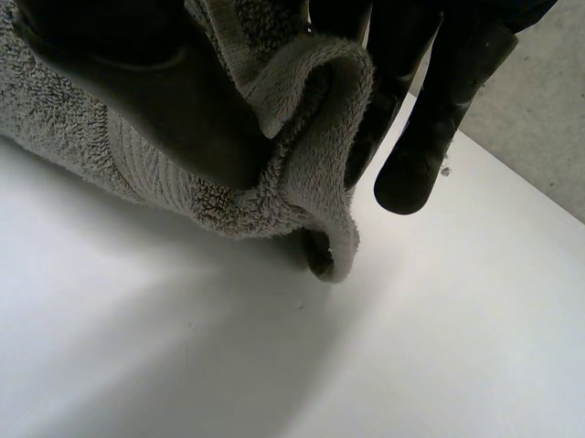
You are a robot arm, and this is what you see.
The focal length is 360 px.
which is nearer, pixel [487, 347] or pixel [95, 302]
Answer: pixel [95, 302]
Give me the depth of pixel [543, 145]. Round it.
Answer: about 56 cm
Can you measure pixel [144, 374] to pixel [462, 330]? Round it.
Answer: about 21 cm
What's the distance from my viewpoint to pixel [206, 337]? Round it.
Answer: about 17 cm
